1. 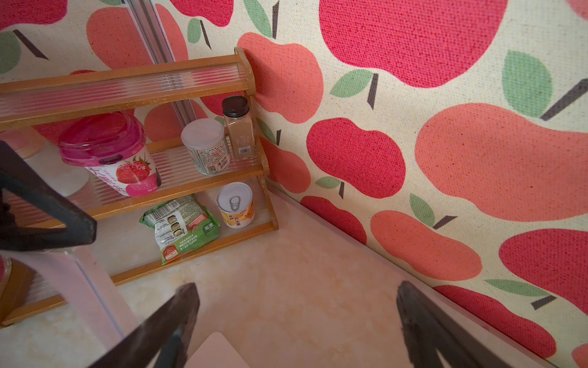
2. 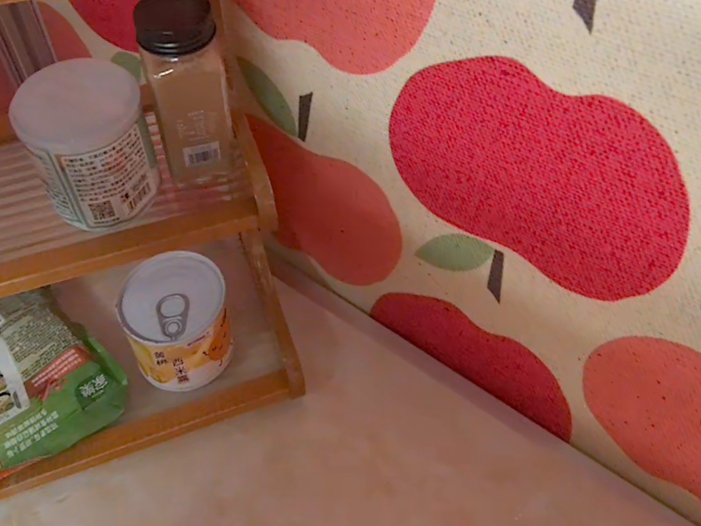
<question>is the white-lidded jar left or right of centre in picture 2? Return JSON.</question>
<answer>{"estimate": "left"}</answer>
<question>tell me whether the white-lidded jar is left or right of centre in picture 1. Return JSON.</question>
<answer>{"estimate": "left"}</answer>
